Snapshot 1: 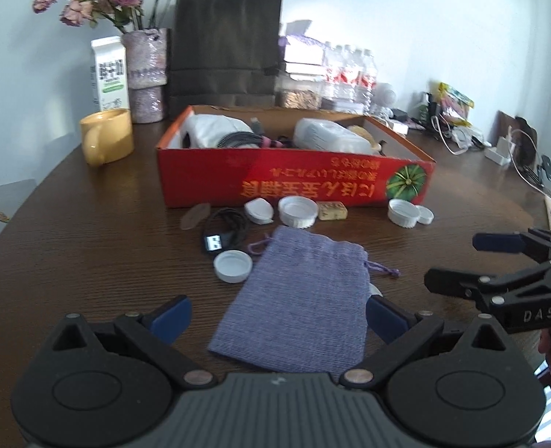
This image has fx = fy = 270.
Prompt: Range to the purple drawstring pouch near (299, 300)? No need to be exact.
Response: 19 cm

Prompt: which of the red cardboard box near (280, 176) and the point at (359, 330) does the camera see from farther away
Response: the red cardboard box near (280, 176)

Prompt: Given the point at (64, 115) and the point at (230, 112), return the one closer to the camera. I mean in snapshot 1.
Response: the point at (230, 112)

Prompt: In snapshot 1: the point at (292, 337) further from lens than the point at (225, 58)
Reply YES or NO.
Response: NO

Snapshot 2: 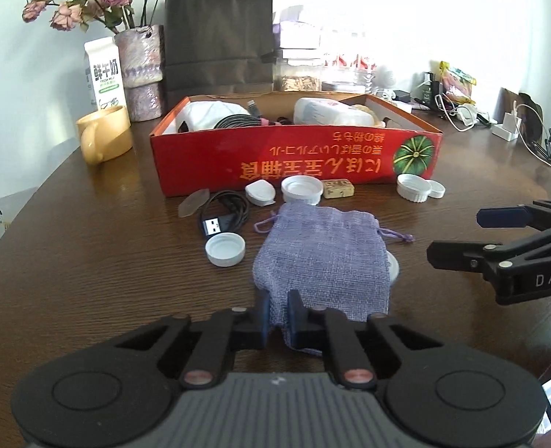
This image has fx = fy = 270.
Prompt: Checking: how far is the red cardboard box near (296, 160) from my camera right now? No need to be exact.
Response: 27 cm

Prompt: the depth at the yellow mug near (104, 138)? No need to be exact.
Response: 36 cm

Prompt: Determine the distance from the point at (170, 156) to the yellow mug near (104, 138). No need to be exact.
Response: 22 cm

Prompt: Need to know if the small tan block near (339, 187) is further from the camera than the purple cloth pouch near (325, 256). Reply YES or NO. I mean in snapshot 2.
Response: YES

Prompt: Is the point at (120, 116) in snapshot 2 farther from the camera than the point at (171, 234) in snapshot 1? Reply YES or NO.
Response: YES

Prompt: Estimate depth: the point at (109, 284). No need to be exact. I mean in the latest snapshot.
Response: 18 cm

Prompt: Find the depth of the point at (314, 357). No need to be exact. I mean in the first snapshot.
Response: 15 cm

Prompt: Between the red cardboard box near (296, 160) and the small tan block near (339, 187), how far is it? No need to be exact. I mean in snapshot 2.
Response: 5 cm

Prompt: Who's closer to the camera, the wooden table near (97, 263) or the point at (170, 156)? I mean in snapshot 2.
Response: the wooden table near (97, 263)

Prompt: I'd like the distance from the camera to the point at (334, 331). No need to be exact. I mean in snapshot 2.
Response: 8 cm

